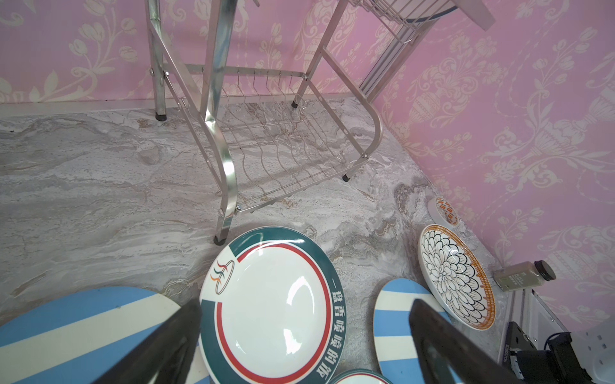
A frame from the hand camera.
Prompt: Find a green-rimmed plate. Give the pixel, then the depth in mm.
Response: <273, 306>, 296 mm

